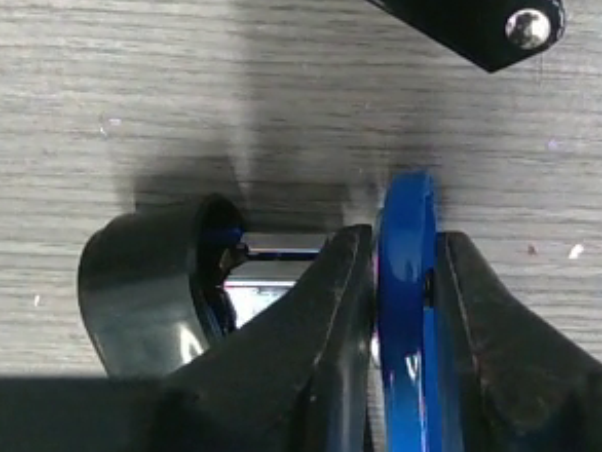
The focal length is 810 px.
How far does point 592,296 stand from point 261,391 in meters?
0.108

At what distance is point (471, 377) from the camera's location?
0.081 m

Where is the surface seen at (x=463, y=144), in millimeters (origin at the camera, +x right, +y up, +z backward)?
(30, 15, -148)

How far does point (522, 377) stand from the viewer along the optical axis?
0.079 meters

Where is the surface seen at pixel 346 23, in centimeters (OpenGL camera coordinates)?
(0.8, 3.5, -13.7)

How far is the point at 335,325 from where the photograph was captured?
0.098 metres

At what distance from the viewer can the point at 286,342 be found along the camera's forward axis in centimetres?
9.3

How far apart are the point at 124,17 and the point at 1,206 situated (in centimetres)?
5.0

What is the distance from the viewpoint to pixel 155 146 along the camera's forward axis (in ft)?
0.511

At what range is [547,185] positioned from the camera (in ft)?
0.495

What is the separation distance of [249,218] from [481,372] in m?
0.088

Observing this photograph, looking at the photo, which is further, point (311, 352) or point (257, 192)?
point (257, 192)

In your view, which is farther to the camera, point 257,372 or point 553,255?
point 553,255

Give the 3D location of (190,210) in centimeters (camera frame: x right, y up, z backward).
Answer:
(-1.9, 0.3, -14.7)

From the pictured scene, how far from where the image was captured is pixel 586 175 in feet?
0.488

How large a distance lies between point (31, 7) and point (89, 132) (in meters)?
0.025

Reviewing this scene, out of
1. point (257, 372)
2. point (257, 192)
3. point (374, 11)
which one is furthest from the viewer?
point (257, 192)

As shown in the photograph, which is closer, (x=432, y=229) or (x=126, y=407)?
(x=126, y=407)

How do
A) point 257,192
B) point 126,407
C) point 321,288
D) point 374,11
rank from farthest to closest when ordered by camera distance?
1. point 257,192
2. point 374,11
3. point 321,288
4. point 126,407

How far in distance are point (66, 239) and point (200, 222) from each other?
39 mm

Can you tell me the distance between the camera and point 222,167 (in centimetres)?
15.7

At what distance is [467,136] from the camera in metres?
0.147
